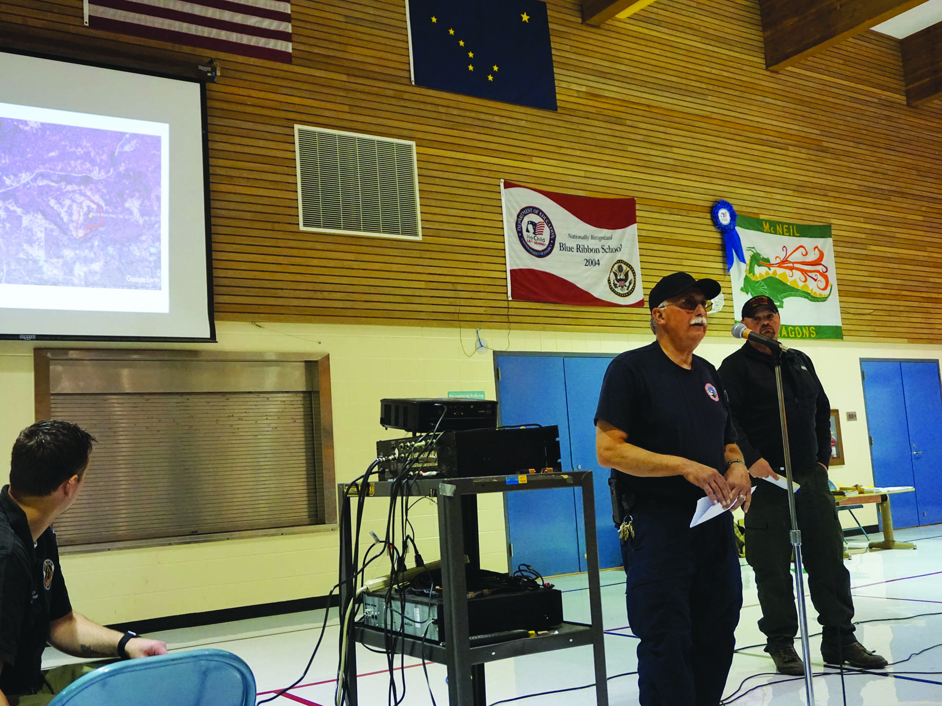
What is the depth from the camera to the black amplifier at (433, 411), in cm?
265.2
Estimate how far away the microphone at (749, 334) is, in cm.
299.2
